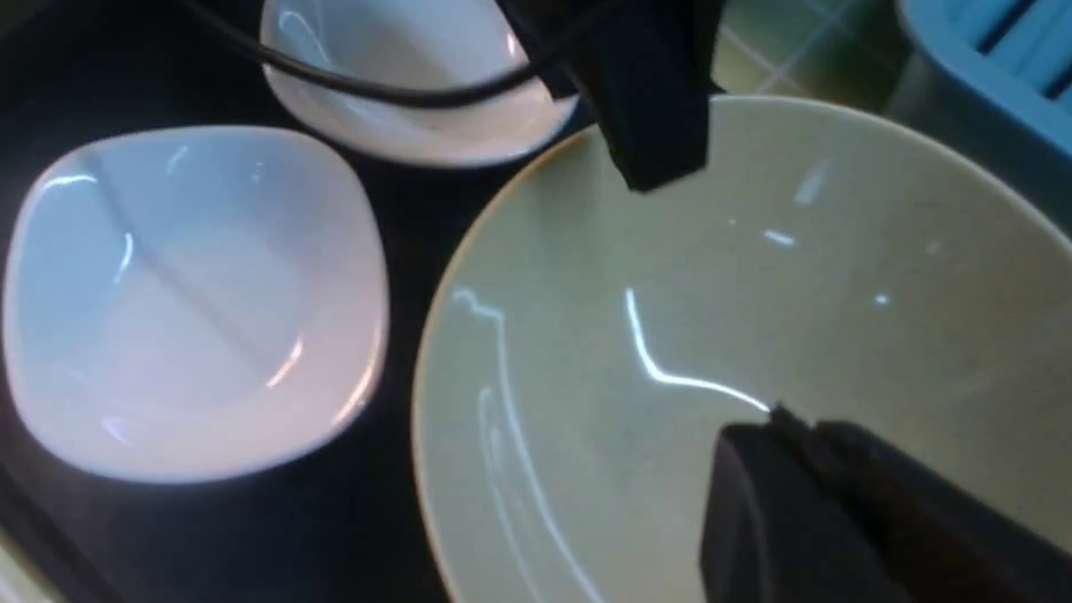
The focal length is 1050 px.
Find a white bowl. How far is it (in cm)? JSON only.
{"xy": [193, 317], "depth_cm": 38.3}
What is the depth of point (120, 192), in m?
0.39
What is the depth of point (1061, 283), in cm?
32.2
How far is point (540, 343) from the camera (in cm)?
34.9
